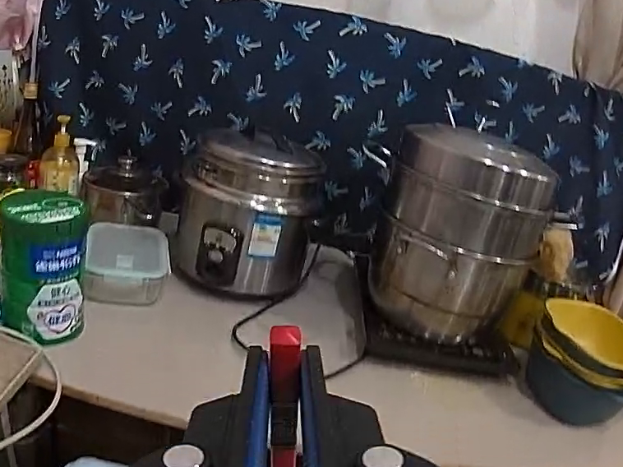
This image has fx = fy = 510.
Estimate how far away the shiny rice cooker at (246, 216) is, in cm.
87.8
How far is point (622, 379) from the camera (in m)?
0.630
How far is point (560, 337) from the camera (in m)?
0.697
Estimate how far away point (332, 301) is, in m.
0.961
